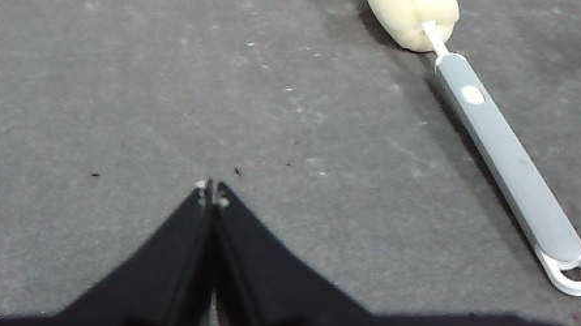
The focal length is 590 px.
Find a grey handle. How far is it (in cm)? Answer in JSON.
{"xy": [546, 224], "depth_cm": 27.0}
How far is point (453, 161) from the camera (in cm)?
32.6
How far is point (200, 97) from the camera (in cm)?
36.6
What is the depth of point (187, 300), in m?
0.093
